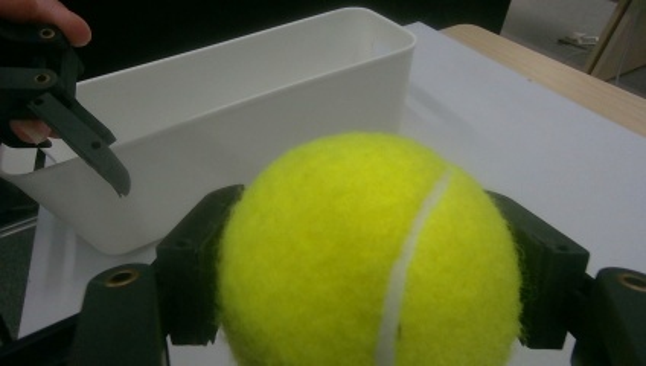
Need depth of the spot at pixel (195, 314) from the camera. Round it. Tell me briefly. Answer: Somewhere near 7 cm.
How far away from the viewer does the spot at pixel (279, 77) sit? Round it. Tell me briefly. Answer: That's 30 cm.
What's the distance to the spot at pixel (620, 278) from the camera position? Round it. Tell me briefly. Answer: The camera is 6 cm from the spot at pixel (620, 278).
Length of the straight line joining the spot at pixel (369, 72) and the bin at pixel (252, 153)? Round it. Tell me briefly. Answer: roughly 10 cm
